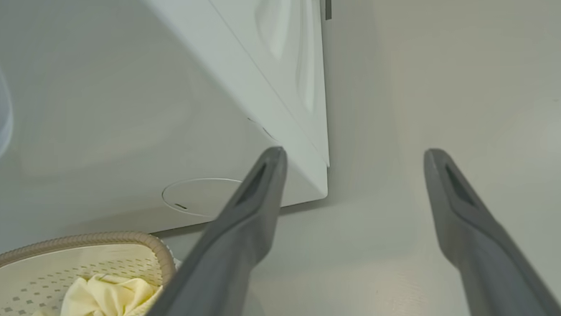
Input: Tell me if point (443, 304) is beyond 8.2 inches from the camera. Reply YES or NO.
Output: YES
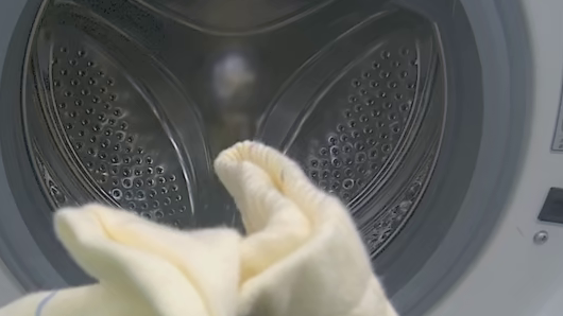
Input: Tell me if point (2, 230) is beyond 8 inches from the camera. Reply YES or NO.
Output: YES
